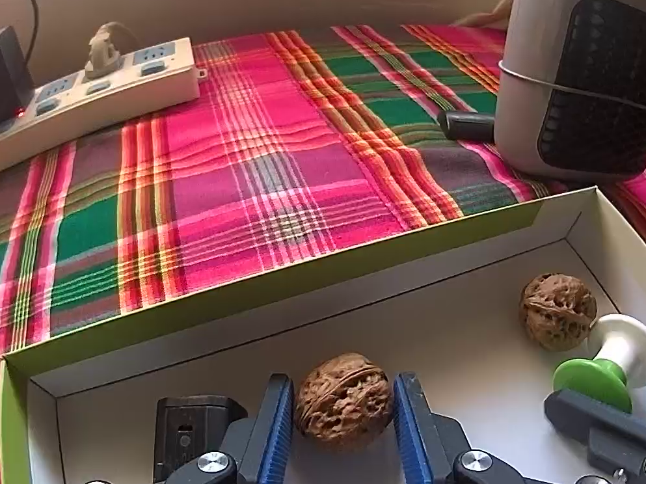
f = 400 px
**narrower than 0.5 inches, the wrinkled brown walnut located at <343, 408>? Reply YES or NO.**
NO

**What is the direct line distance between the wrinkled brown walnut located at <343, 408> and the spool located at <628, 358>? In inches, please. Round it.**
Approx. 4 inches

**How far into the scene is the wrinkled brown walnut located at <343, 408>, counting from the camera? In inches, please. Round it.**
Approx. 4 inches

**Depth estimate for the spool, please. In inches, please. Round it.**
Approx. 4 inches

